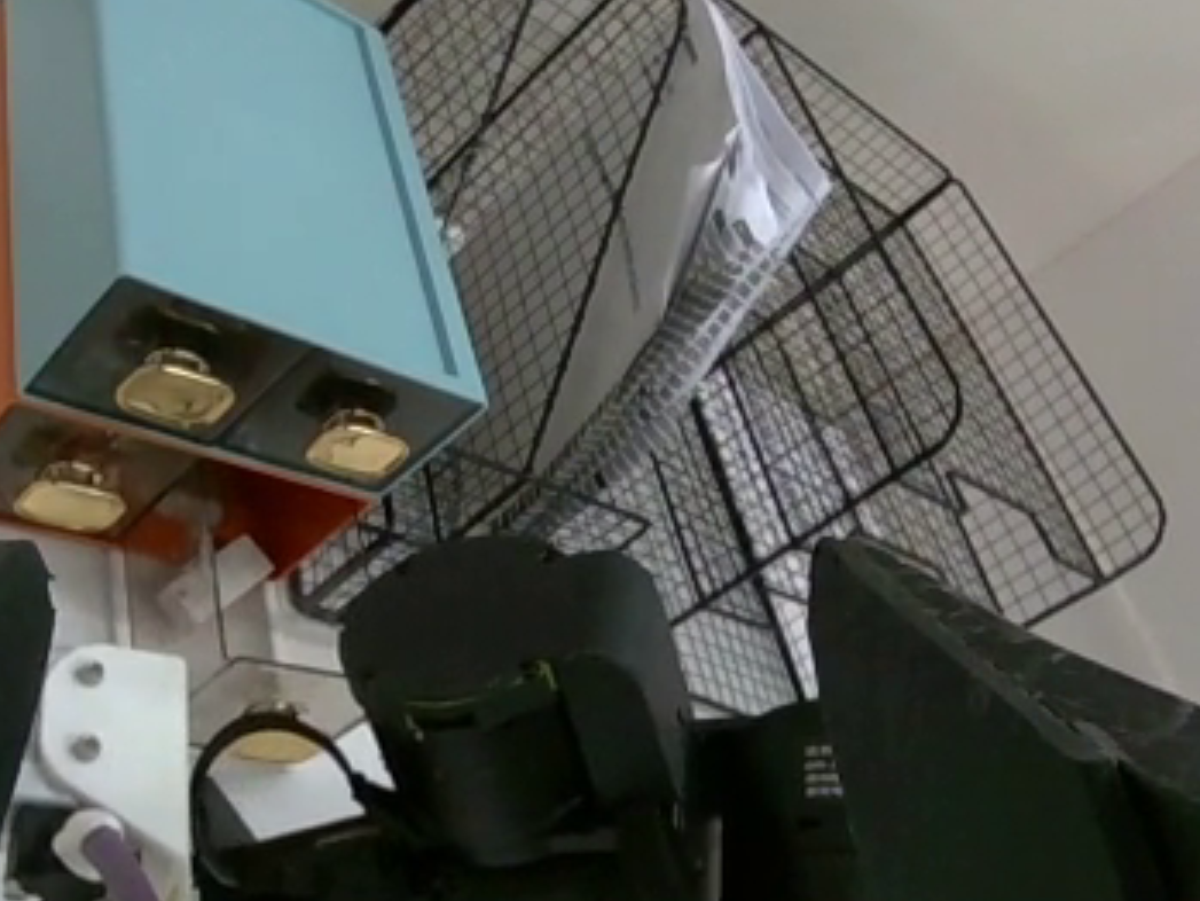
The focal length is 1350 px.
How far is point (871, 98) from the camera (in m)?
0.919
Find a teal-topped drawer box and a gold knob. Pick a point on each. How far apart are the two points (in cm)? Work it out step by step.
Teal-topped drawer box: at (228, 256), depth ≈ 46.6 cm
Gold knob: at (173, 386), depth ≈ 45.5 cm
Difference across the image ≈ 4.8 cm
Depth difference = 46.6 - 45.5 = 1.1 cm
Total distance = sqrt(difference across the image^2 + depth difference^2) = sqrt(4.8^2 + 1.1^2) = 4.9 cm
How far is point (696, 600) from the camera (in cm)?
84.2
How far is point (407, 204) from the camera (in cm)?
57.4
